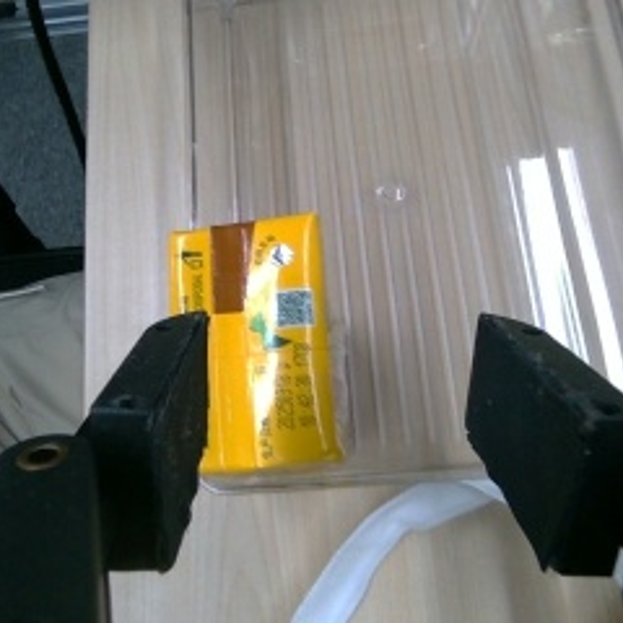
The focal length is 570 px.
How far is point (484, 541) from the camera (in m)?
0.225
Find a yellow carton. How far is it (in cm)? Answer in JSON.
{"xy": [250, 266], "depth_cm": 14.3}
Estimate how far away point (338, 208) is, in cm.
27.2
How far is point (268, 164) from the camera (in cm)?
28.3
